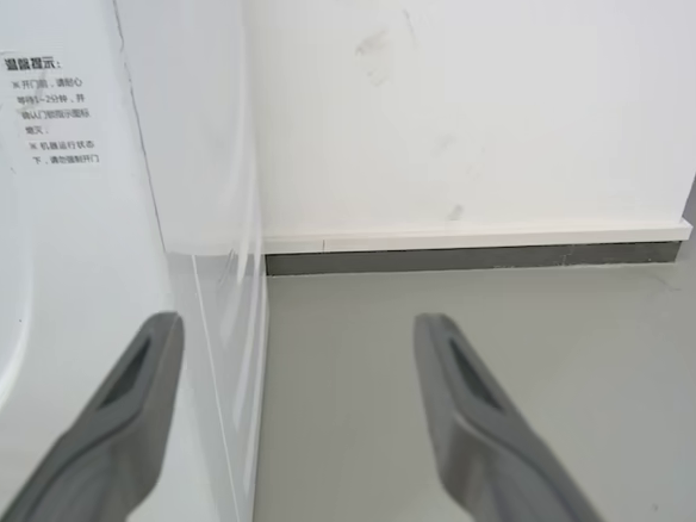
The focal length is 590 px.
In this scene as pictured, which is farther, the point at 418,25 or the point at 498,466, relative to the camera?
the point at 418,25

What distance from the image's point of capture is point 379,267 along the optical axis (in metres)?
1.010

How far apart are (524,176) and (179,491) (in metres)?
0.721

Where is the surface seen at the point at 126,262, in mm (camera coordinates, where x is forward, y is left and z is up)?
(286, 111, 0)

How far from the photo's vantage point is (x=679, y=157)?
928 mm

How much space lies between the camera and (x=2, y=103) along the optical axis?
0.238 m

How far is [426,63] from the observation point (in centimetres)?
83.6

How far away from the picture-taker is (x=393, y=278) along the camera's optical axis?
39.39 inches

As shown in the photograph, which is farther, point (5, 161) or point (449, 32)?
point (449, 32)

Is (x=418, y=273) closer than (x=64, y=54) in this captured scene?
No

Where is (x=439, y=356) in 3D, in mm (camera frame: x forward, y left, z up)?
(100, -15, -16)

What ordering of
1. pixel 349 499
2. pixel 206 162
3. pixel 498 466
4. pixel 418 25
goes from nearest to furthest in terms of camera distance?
pixel 498 466 → pixel 206 162 → pixel 349 499 → pixel 418 25

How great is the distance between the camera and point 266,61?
82.0cm

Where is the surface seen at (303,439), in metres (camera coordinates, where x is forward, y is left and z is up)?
(0.718, 0.057, -0.220)

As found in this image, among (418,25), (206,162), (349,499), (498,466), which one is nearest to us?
(498,466)

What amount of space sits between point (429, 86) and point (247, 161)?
309 mm

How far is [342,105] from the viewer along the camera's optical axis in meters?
0.861

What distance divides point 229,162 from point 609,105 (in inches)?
23.64

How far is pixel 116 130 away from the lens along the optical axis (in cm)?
24.9

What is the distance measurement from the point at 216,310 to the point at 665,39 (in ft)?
2.415

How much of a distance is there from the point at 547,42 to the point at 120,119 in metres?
0.722

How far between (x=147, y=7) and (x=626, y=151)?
819 mm

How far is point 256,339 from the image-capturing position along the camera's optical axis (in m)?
0.719
